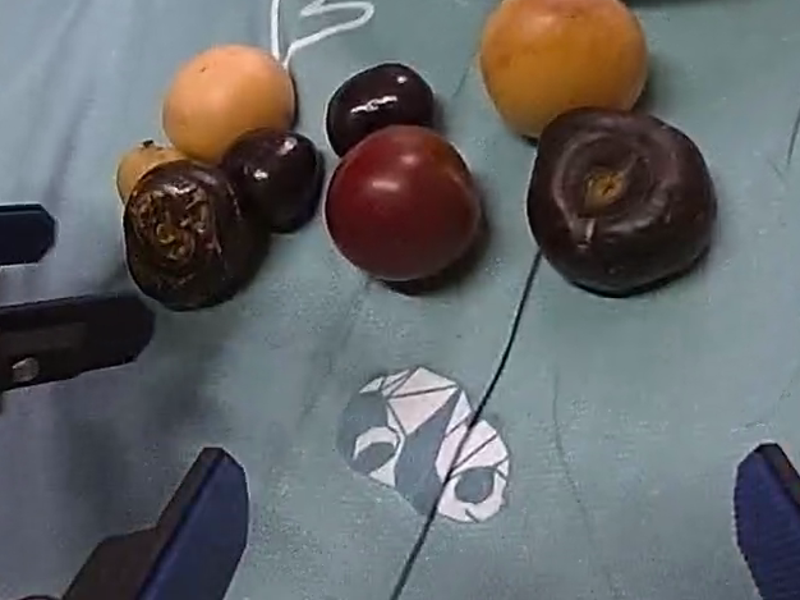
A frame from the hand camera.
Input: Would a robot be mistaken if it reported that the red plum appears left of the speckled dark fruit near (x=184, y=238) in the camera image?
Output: yes
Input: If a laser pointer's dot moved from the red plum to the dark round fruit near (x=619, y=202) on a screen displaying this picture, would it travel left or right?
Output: right
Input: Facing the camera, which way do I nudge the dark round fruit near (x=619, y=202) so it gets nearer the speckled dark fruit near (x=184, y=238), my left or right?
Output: right
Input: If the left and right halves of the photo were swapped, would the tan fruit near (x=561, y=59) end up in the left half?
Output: yes
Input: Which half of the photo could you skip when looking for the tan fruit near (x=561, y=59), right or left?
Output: left
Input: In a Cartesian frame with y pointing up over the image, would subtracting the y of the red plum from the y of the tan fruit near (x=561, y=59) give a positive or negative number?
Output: positive
